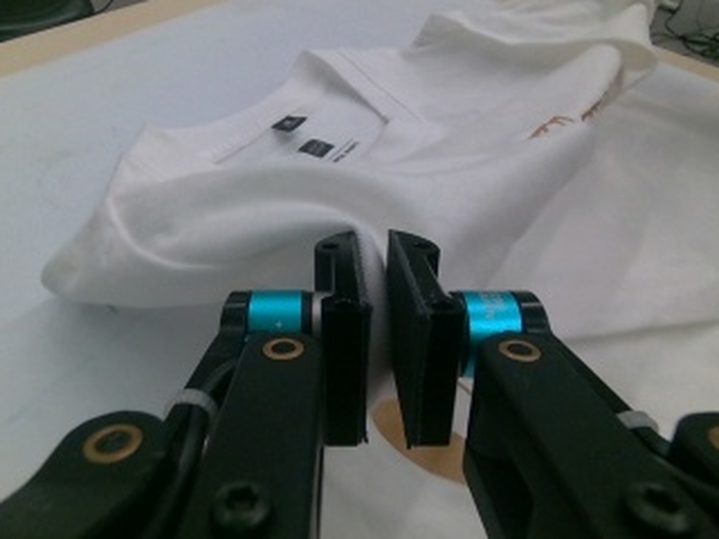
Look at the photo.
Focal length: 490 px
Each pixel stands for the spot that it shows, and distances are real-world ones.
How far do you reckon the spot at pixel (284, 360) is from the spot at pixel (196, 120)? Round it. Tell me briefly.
Somewhere around 26 centimeters.

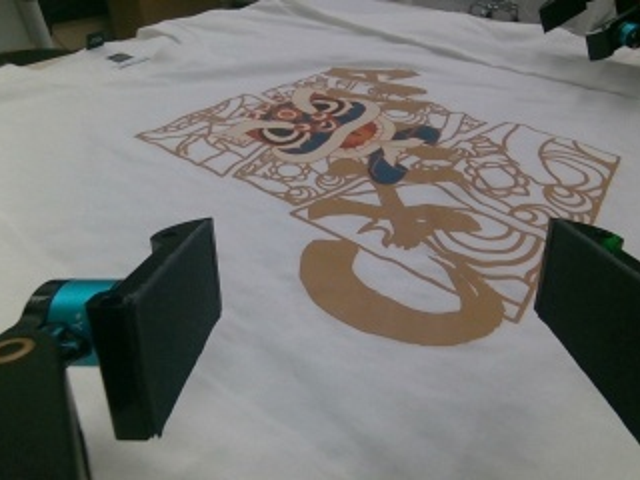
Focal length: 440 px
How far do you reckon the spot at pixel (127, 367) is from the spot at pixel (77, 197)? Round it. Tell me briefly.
Somewhere around 17 centimeters.

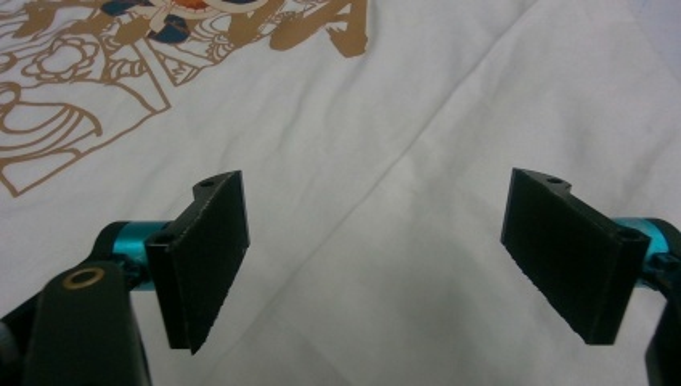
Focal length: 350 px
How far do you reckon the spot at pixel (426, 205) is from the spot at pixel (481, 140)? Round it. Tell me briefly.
Somewhere around 4 centimeters.

